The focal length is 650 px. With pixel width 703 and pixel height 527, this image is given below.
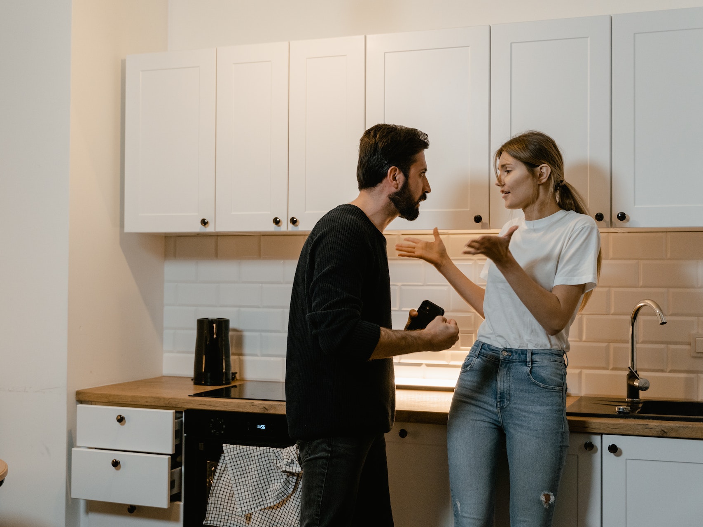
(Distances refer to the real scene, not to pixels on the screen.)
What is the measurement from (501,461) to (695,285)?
106 centimetres

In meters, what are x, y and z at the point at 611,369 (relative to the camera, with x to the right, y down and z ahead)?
(1.02, 0.42, 2.56)

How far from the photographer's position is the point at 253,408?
2.41 meters

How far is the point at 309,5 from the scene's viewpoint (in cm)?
301

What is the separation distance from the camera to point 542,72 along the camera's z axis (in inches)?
91.3

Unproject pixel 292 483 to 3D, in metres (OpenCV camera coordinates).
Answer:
(-0.20, 0.77, 2.28)

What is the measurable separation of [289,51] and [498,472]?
69.9 inches

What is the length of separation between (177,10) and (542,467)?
2651 mm

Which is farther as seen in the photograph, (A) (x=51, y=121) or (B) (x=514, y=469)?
(A) (x=51, y=121)

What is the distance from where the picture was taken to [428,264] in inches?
112

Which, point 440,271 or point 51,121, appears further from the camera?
point 51,121

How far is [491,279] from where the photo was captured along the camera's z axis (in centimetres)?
208

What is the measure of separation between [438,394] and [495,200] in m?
0.81

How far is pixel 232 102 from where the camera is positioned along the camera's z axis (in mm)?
2714

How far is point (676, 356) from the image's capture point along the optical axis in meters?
2.50

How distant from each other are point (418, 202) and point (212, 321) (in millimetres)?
1261

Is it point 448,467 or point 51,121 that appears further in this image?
point 51,121

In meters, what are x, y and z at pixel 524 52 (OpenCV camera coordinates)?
(0.62, -0.76, 2.34)

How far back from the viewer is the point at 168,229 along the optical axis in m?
2.78

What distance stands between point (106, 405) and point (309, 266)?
133 cm

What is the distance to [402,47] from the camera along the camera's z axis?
2481 mm
